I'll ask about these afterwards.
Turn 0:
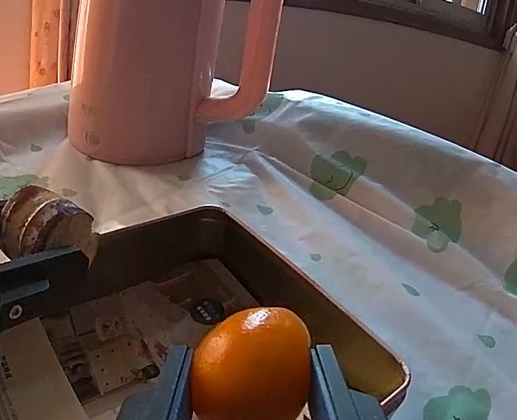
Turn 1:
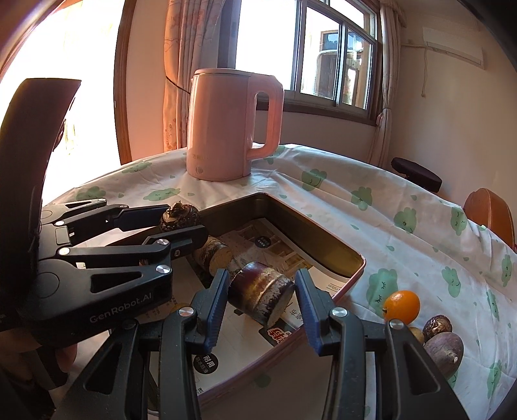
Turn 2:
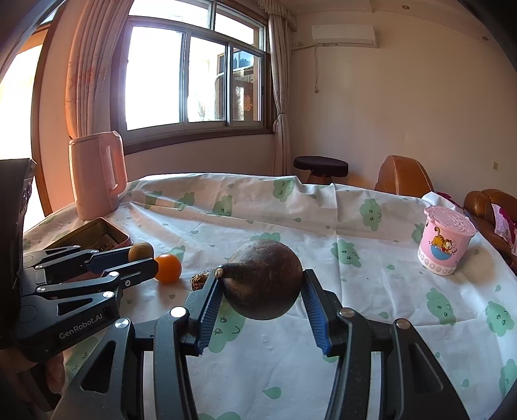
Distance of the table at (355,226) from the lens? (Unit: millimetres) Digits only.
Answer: 316
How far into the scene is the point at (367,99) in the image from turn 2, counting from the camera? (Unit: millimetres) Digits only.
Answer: 1695
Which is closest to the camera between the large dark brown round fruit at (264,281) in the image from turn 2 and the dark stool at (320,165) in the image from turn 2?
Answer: large dark brown round fruit
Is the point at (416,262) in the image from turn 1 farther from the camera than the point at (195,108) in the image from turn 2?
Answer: no
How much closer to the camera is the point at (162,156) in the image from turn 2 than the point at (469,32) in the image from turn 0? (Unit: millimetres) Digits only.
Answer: 503
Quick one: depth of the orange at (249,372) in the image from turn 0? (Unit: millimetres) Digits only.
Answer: 100
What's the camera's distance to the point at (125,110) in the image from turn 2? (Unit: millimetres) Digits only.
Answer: 870
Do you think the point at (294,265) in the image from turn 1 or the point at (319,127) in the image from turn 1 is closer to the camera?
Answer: point at (294,265) in the image from turn 1
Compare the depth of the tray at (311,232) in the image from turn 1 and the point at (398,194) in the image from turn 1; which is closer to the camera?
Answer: tray at (311,232) in the image from turn 1
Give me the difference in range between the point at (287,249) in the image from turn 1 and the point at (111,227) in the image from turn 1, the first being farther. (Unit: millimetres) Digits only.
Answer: 97
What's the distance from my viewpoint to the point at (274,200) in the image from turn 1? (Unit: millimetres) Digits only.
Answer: 229
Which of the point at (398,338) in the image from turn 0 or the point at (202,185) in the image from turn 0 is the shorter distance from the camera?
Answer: point at (398,338) in the image from turn 0
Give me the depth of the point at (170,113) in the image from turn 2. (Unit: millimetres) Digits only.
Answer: 1226
